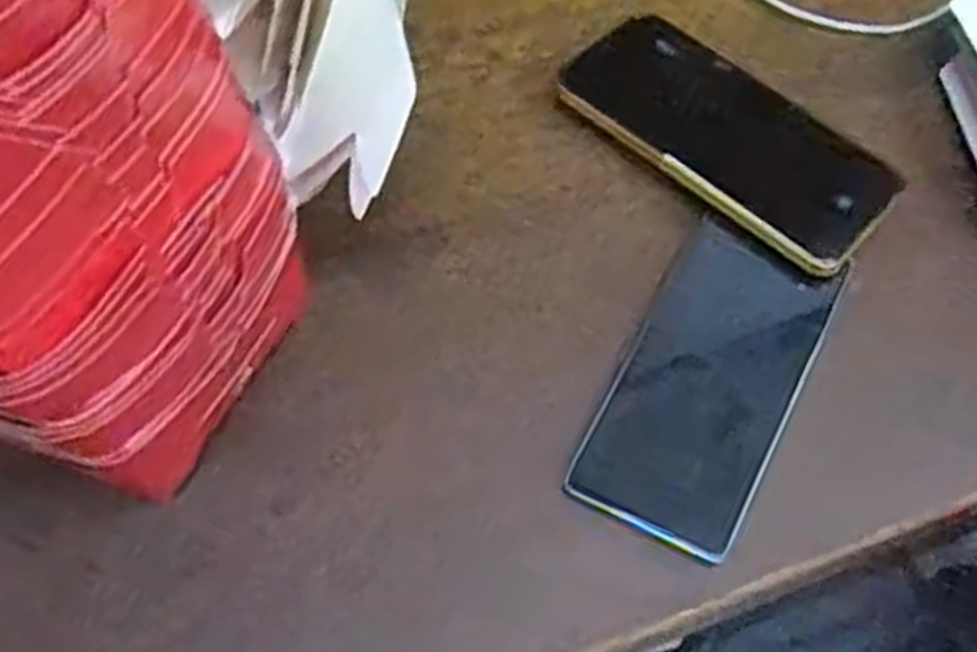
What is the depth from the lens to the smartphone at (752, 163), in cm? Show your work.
Opposite edges: (593, 43), (869, 234)
True span across the view ~ 16.7 cm
Span in the image = sqrt((869 - 593)**2 + (234 - 43)**2) = 336 px
Focal length ~ 1040 px
Depth = focal length * true span / span in the image = 1040 * 16.7 / 336 = 51.7 cm
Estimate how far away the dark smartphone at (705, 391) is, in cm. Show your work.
Opposite edges: (769, 252), (637, 530)
True span across the view ~ 13.7 cm
Span in the image = sqrt((769 - 637)**2 + (530 - 252)**2) = 308 px
Depth = focal length * true span / span in the image = 1040 * 13.7 / 308 = 46.3 cm
